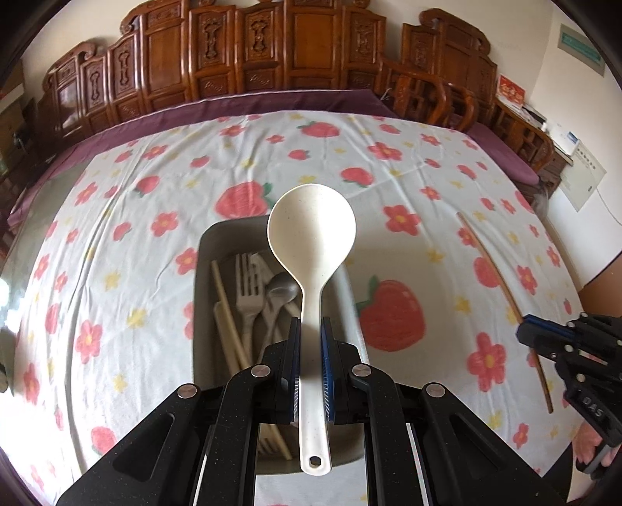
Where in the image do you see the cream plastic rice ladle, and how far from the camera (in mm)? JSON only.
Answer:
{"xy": [312, 234], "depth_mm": 148}

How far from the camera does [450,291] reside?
0.245m

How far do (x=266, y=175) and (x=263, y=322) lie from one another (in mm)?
220

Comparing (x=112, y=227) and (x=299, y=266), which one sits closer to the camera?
(x=299, y=266)

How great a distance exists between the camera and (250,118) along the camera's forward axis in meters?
0.442

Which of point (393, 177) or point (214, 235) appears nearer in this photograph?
point (214, 235)

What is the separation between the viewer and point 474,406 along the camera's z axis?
6.78 inches

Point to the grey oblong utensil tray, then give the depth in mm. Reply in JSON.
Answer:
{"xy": [204, 280], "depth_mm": 194}

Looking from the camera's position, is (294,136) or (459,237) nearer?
(459,237)

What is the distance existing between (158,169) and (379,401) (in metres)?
0.457

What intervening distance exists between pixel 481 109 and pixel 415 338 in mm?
1569

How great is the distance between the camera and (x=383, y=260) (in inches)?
10.33

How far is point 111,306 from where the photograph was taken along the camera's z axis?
0.205 m

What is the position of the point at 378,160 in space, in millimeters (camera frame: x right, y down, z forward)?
(118, -179, 374)

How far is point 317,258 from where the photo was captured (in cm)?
14.6

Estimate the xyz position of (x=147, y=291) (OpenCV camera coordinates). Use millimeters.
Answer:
(-182, 30, 221)

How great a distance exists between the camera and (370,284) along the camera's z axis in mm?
245

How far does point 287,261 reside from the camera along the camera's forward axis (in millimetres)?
144

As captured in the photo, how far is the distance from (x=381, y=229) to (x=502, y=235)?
240 mm
